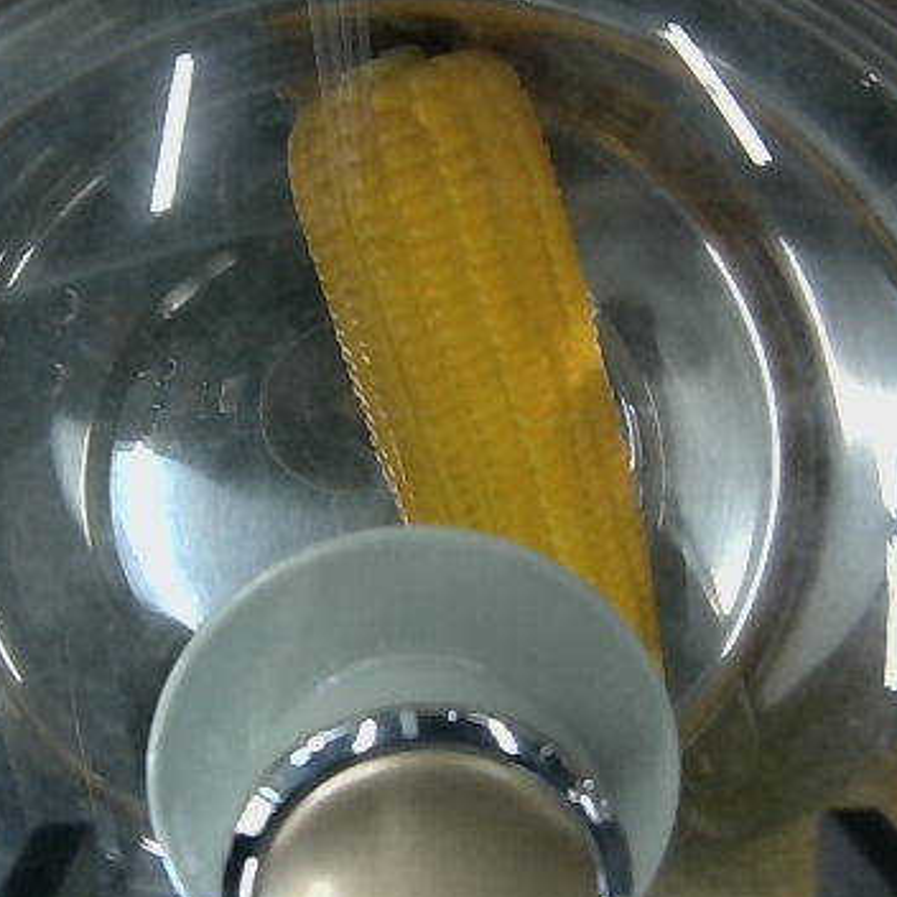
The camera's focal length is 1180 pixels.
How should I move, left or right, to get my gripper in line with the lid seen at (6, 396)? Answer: left
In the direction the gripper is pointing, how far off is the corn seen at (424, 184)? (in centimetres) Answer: 5.5
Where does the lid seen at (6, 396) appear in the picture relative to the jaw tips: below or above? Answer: Above
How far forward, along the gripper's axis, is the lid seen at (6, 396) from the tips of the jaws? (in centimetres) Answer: 9.6
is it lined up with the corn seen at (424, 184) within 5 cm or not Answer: Nope
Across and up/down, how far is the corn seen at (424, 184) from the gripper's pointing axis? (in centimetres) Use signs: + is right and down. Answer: -0.1, -9.2
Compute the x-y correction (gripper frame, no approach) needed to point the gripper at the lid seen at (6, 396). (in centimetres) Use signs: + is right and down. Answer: -8.8, -5.1
